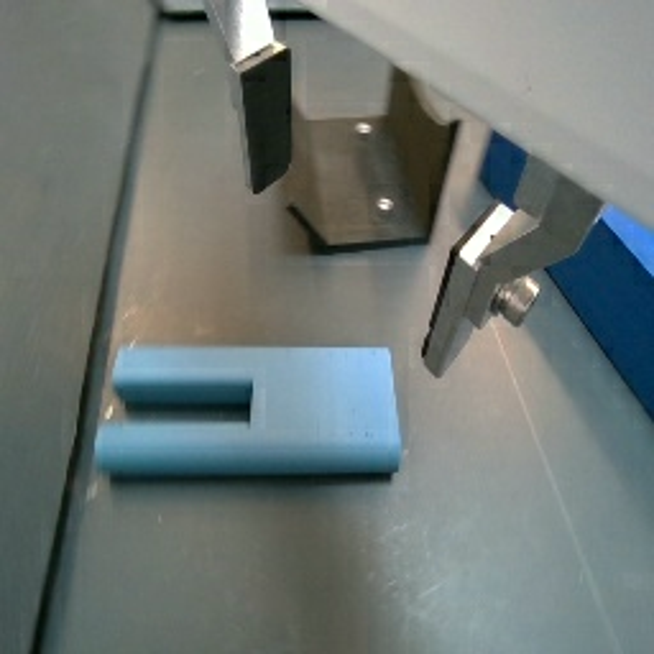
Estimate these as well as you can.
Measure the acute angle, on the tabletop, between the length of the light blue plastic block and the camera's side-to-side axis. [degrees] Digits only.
2
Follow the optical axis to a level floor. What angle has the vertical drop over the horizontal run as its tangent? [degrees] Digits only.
52
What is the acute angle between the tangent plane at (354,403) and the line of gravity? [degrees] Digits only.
89
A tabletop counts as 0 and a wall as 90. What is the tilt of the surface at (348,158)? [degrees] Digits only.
0
